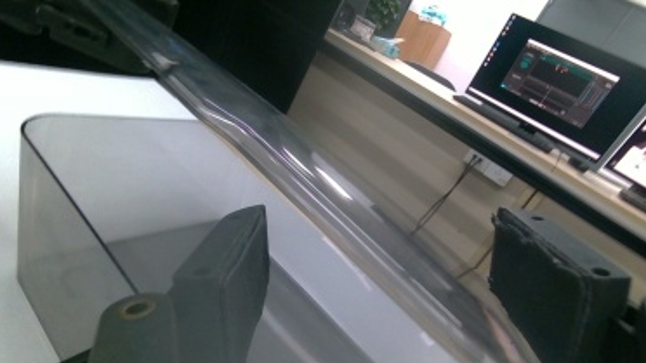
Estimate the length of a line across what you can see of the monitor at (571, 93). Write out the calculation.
True size ≈ 60.3 cm
Endpoints: (487, 55), (634, 122)
Size in pixels = √((634 − 487)² + (122 − 55)²) = 162 px
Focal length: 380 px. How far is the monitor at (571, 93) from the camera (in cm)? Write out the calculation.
Distance = focal length × true size ÷ size in pixels = 380 × 60.3 ÷ 162 = 141.4 cm
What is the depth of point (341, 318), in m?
0.303
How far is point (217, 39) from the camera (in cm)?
136.8
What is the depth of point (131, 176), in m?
0.253
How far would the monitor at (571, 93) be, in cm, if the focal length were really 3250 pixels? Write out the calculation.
Distance = focal length × true size ÷ size in pixels = 3250 × 60.3 ÷ 162 = 1209.7 cm
